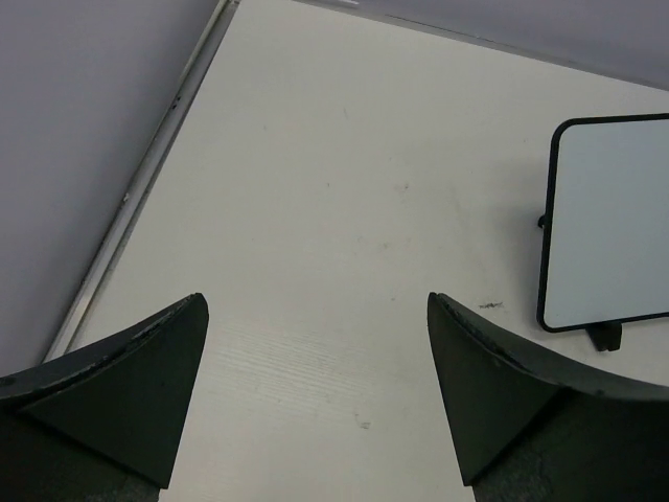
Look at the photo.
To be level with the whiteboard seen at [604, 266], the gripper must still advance 7.1 in.
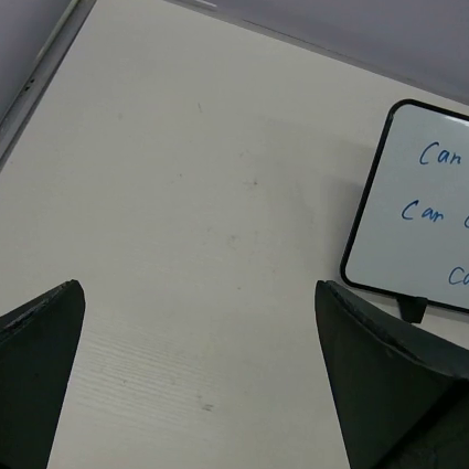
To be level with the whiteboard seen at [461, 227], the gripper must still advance 9.4 in.
